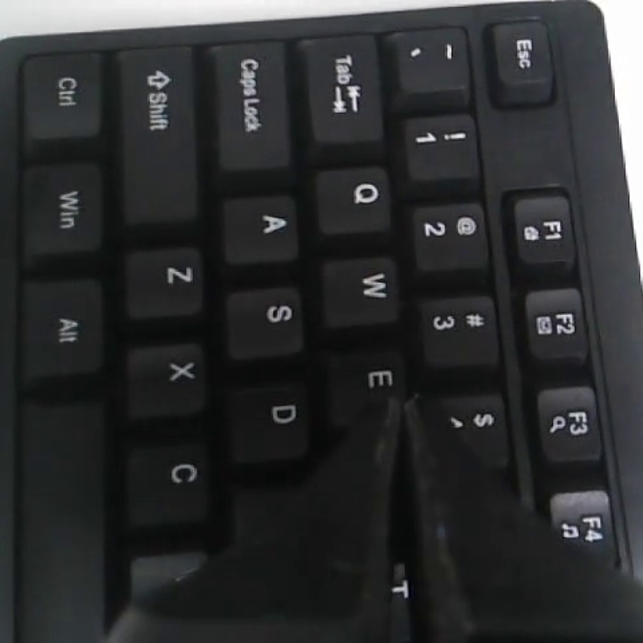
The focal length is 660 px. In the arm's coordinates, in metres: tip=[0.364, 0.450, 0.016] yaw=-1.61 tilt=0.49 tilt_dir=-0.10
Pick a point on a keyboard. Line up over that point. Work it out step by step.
Keyboard: at (249, 231)
Spot straight below the gripper: (399, 476)
Offset right in the image ≈ -0.030 m
Offset up in the image ≈ 0.047 m
Image right, in the arm's axes = (cos(yaw), sin(yaw)) = (cos(-1.61), sin(-1.61)) = (-0.039, -0.999)
Image up, in the arm's axes = (-sin(yaw), cos(yaw)) = (0.999, -0.039)
Move = offset right · image right + offset up · image up = -0.030 · (-0.039, -0.999) + 0.047 · (0.999, -0.039) = (0.048, 0.028) m
Goal = tip + move = (0.364, 0.450) + (0.048, 0.028) = (0.412, 0.478) m
Length of the move = √(0.048² + 0.028²) = 0.056 m
Lined up to begin with (within 0.02 m)? 0.056 ≥ 0.02, so no
